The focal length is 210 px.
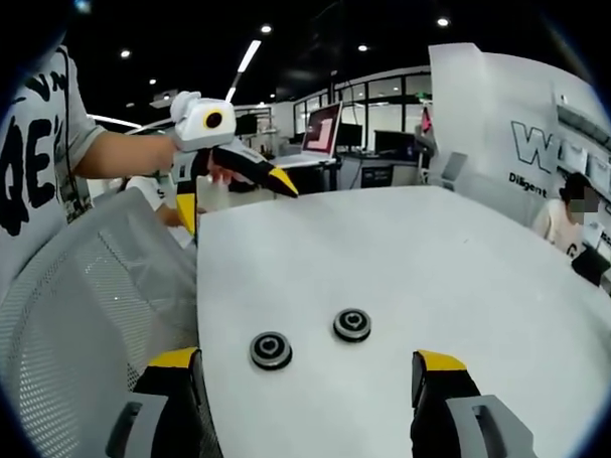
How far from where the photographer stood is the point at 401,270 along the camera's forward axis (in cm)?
31.5

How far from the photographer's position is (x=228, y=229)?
483 millimetres

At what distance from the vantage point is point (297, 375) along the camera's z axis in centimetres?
17.1

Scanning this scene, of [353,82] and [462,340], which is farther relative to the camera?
[353,82]

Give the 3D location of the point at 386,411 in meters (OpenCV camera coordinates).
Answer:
(0.072, 0.160, 0.128)

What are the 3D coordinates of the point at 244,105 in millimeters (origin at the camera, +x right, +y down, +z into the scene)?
(-1433, -2935, 4276)

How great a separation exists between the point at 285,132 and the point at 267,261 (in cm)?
482.6

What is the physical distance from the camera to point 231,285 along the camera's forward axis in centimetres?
29.8

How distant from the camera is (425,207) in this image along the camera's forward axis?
0.598m

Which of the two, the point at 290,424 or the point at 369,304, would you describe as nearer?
the point at 290,424

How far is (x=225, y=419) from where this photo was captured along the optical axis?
12.5 centimetres

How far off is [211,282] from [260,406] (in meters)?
0.209

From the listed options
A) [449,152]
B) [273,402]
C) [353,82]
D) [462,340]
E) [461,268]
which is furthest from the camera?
[353,82]

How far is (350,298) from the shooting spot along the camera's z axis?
0.267 m

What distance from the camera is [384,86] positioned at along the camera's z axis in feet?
10.075

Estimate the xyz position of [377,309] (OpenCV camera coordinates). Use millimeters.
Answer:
(92, 101, 246)

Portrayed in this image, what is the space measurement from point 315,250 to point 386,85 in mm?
4014

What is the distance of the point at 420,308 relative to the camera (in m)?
0.238

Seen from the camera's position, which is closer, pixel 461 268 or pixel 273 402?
pixel 273 402

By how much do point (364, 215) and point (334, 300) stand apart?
1.028 feet

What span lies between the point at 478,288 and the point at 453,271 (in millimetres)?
58

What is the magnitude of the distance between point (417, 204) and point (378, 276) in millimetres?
431

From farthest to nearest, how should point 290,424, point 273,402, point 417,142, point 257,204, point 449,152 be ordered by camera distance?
1. point 417,142
2. point 449,152
3. point 257,204
4. point 273,402
5. point 290,424
